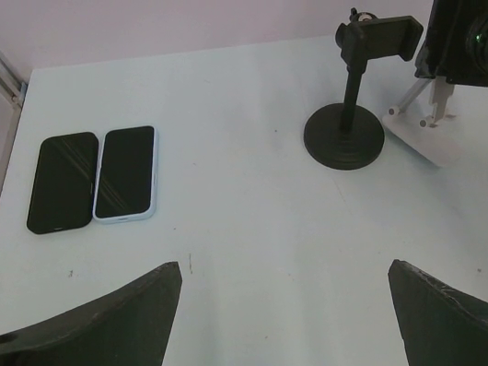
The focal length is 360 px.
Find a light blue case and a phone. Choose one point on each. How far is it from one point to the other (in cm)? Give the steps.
Light blue case: at (133, 217), depth ~ 44.3 cm
Phone: at (127, 161), depth ~ 47.8 cm
Difference in the image plane ~ 7.8 cm
Depth difference = 47.8 - 44.3 = 3.5 cm
Straight-line distance = sqrt(difference in the image plane**2 + depth difference**2) = sqrt(7.8**2 + 3.5**2) = 8.5 cm
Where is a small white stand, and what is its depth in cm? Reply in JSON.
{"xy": [422, 134], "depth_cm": 49.8}
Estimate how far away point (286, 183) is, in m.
0.475
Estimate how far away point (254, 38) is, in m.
0.600
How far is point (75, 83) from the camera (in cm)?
56.4
